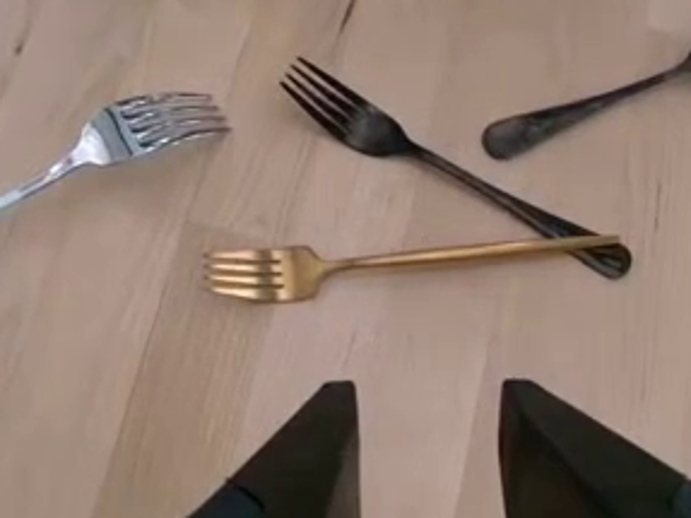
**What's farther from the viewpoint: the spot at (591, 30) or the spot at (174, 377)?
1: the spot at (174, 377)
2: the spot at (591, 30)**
2

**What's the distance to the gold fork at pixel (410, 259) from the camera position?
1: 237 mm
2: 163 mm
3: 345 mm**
3

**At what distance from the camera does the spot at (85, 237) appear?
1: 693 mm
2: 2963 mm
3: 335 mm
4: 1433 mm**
3

